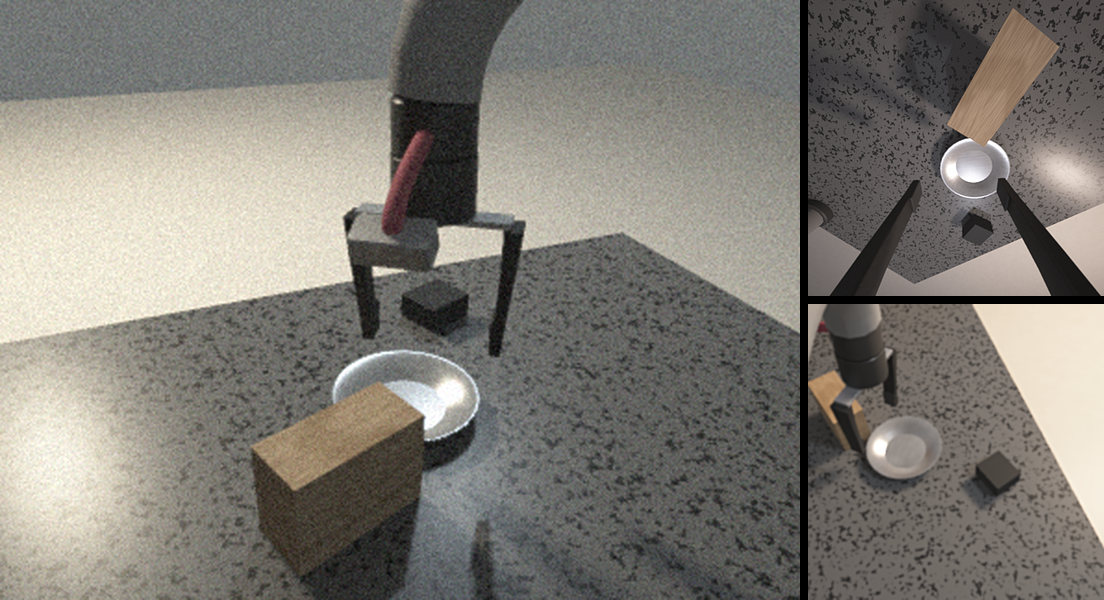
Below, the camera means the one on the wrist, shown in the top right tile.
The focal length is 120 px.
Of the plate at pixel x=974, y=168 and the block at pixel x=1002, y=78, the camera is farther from the plate.
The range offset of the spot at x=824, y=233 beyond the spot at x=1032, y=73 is 126.9 centimetres.
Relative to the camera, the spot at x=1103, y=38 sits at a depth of 17.9 centimetres.
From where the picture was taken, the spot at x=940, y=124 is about 23.9 centimetres away.
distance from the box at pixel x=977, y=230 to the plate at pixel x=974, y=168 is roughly 16.7 centimetres
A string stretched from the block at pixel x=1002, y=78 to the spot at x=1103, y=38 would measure 20.7 centimetres.
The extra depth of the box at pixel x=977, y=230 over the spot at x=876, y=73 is 8.4 centimetres.
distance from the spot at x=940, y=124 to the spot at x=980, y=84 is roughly 12.7 centimetres
